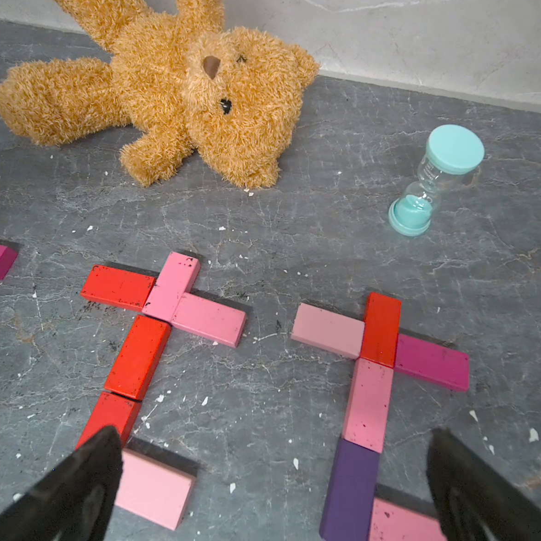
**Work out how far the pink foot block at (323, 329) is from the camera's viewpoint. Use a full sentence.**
The pink foot block at (323, 329) has a depth from the camera of 27 cm.

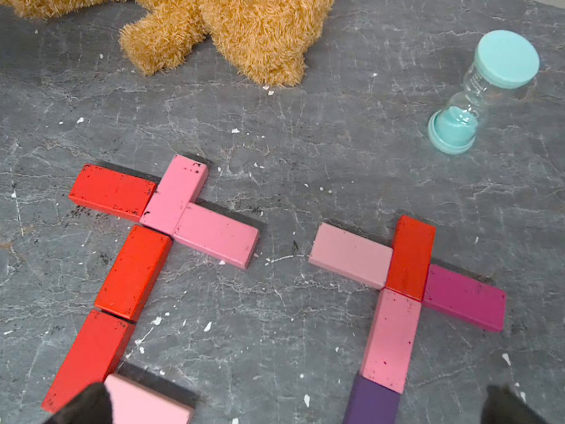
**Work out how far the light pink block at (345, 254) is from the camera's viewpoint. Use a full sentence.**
The light pink block at (345, 254) has a depth from the camera of 29 cm.

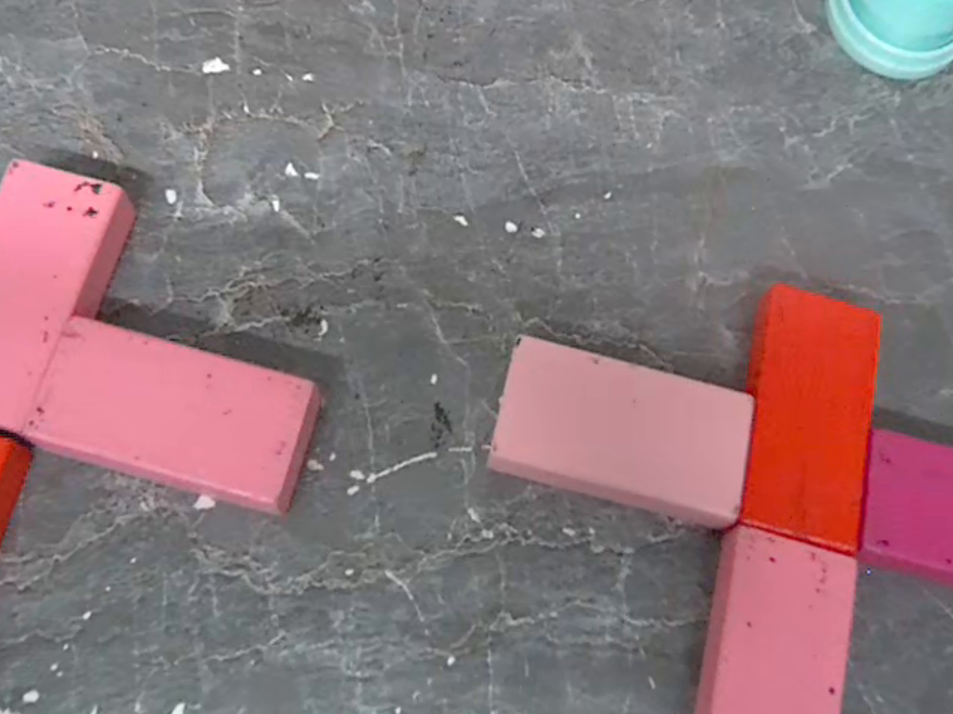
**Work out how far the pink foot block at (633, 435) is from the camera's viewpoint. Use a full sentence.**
The pink foot block at (633, 435) has a depth from the camera of 24 cm.

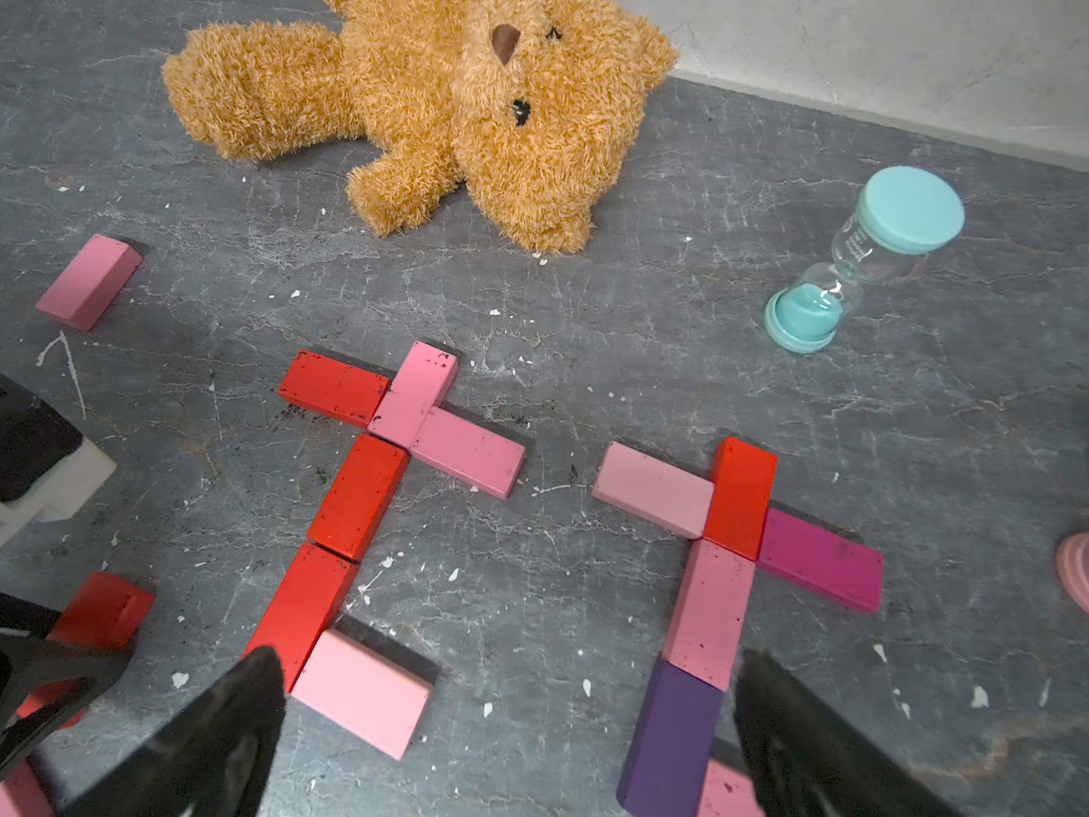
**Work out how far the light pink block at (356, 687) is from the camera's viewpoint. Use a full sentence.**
The light pink block at (356, 687) has a depth from the camera of 22 cm.

